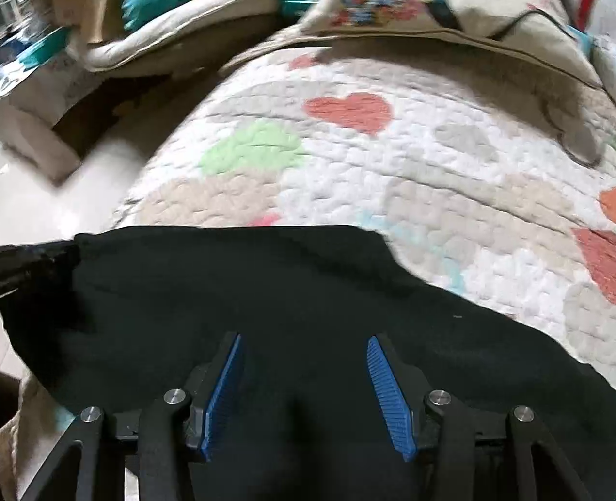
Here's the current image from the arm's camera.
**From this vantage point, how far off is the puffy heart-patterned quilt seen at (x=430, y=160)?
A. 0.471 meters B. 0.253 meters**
B.

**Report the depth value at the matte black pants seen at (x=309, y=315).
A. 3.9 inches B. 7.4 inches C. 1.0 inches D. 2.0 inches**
B.

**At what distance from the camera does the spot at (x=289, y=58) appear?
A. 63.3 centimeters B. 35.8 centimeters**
B.

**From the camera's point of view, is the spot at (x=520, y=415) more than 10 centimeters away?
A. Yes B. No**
B.

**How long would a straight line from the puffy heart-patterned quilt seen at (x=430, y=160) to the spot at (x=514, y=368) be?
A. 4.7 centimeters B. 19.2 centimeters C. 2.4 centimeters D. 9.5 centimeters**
B.

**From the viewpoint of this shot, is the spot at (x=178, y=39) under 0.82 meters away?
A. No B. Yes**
B.

